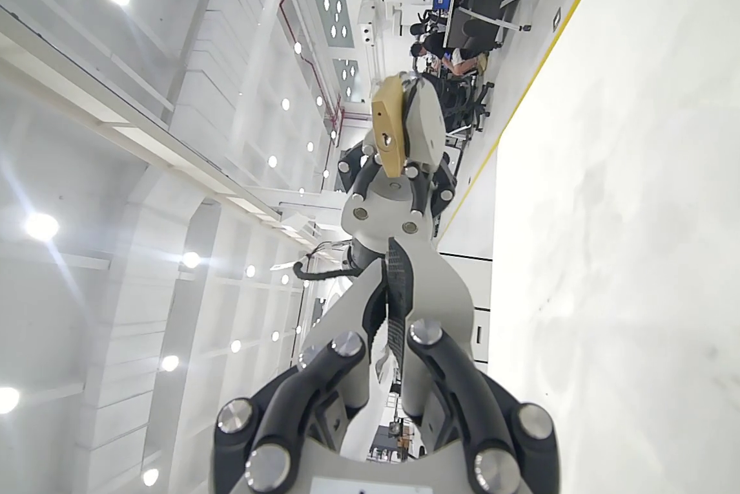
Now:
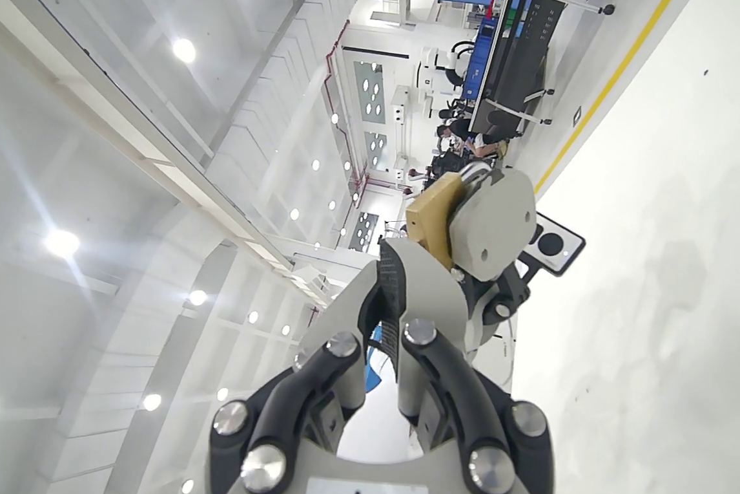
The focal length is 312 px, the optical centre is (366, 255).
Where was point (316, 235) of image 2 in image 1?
[299, 180]
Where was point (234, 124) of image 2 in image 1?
[189, 69]
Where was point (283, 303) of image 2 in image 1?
[278, 254]
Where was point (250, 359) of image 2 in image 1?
[255, 310]
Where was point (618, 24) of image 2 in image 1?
out of view
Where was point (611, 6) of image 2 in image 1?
out of view
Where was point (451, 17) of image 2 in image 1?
out of view
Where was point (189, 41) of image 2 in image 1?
out of view
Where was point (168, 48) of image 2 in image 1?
out of view
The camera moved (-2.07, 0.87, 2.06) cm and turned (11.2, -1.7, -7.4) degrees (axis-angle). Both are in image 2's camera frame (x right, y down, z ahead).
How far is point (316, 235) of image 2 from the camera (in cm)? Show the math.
Same point in image 1: (299, 180)
Lens distortion: small
Corrected for the turn = (299, 180) rotated by (-11.2, 1.7, 7.4) degrees = (316, 235)
Disparity in x = 316 - 316 = 0 px, too small to triangulate
Depth ~ 682.2 cm
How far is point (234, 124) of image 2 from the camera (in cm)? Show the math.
Same point in image 1: (189, 69)
Lens distortion: too large to triangulate
Depth ~ 458.3 cm
